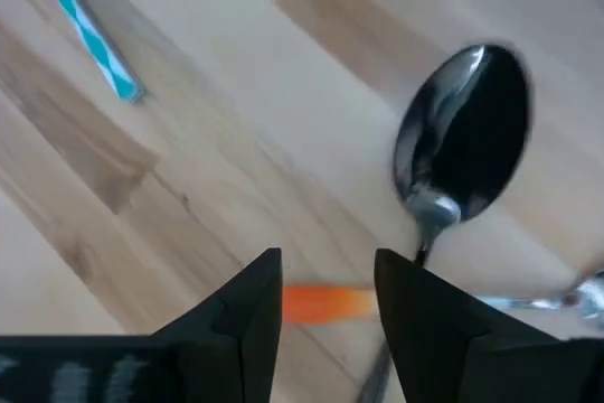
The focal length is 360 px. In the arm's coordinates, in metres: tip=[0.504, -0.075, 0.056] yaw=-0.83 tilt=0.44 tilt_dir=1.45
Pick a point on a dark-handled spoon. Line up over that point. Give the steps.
Dark-handled spoon: pixel (468, 106)
Where the gripper would land: (353, 242)
Offset right in the picture ~ 0.041 m
Offset up in the picture ~ 0.051 m
Picture right, in the arm's axes = (cos(yaw), sin(yaw)) = (cos(-0.83), sin(-0.83)) = (0.675, -0.738)
Picture up, in the arm's axes = (-sin(yaw), cos(yaw)) = (0.738, 0.675)
Move = offset right * picture right + offset up * picture up = 0.041 * (0.675, -0.738) + 0.051 * (0.738, 0.675) = (0.065, 0.004) m
Goal = tip + move = (0.504, -0.075) + (0.065, 0.004) = (0.569, -0.071) m
Distance to move = sqrt(0.065**2 + 0.004**2) = 0.065 m
Lined up before the move (within 0.02 m)? 0.065 >= 0.02, so no
